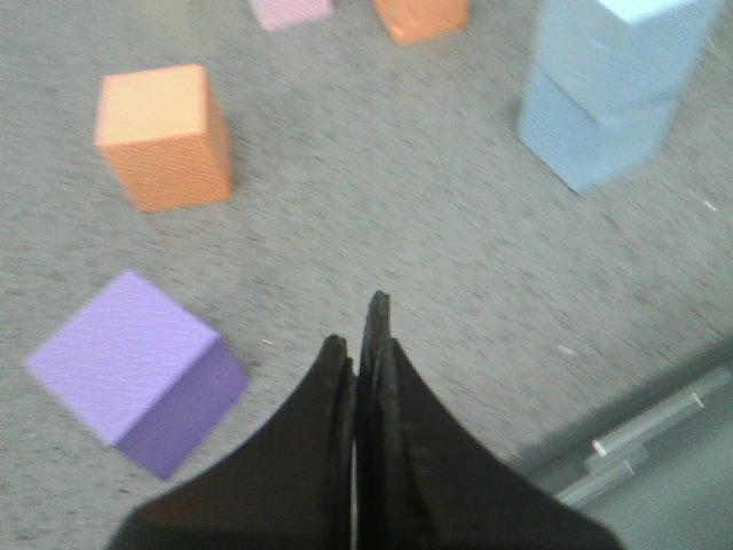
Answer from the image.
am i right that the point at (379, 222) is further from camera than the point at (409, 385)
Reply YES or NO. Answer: YES.
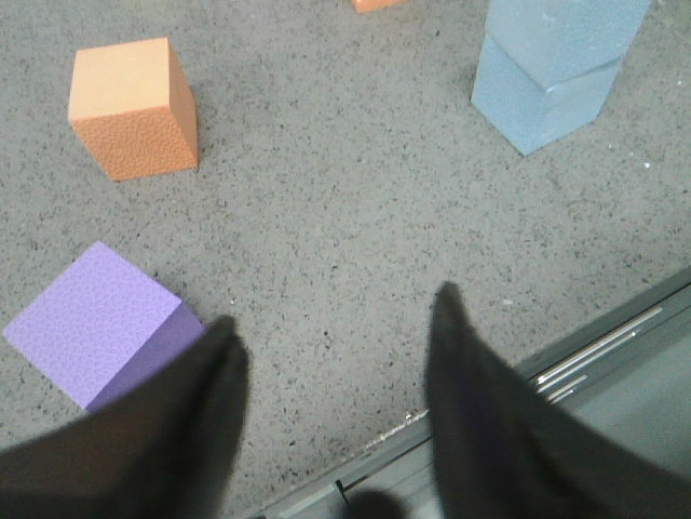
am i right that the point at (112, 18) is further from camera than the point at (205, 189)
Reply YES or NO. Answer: YES.
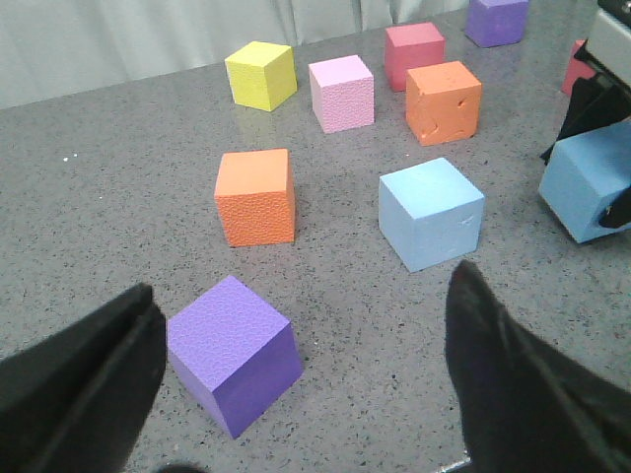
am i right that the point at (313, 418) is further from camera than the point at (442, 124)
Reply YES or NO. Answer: NO.
